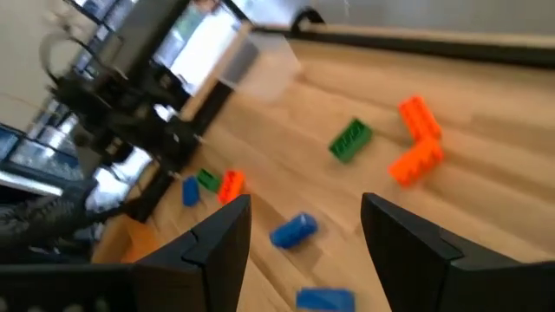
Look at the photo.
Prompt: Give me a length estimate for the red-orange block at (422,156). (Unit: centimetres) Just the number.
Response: 6.3

